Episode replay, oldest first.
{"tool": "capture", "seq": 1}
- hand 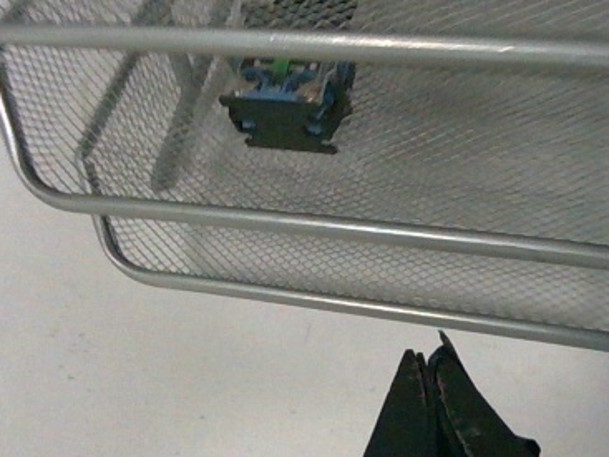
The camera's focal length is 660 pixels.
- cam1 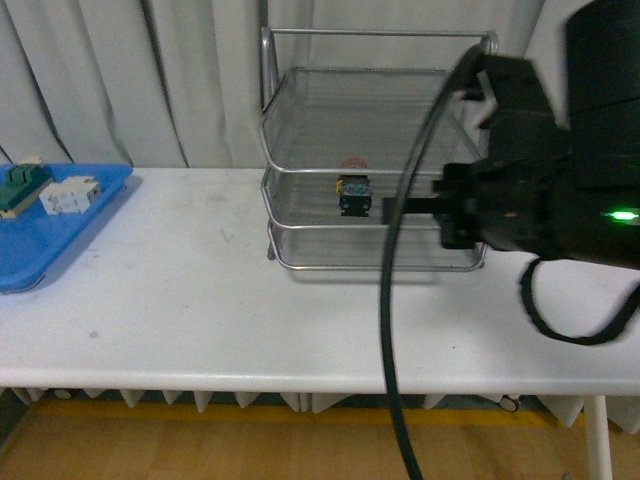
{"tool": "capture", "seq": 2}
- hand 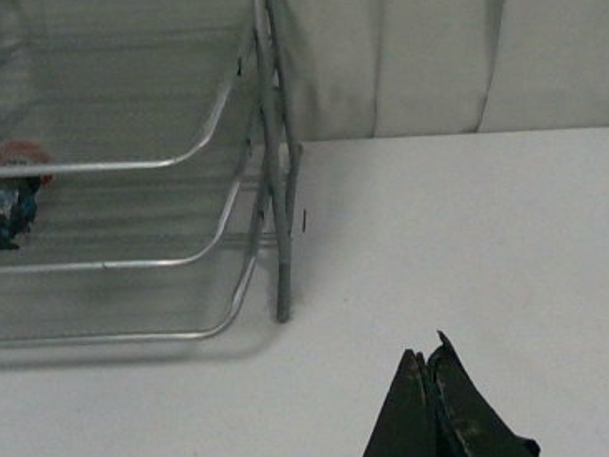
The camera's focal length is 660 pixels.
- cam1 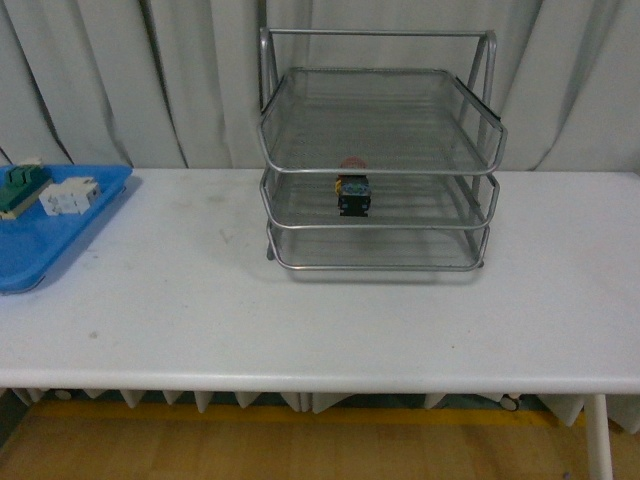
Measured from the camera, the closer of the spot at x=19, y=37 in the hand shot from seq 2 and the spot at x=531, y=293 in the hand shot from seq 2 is the spot at x=531, y=293 in the hand shot from seq 2.
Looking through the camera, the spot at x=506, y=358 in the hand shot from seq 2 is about 442 mm away.
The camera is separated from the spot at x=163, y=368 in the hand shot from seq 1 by 292 mm.
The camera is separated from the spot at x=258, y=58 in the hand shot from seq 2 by 428 mm.
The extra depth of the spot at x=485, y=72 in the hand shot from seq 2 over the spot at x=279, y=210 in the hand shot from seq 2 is 191 mm.
